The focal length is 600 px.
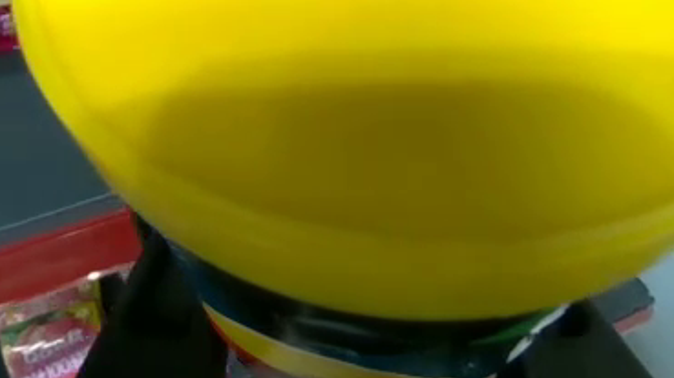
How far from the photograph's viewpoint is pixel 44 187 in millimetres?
345

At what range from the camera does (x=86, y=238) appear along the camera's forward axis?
33.1cm

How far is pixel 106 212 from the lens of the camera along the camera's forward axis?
0.33 m

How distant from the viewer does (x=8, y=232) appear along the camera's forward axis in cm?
32.5

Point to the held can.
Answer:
(417, 77)
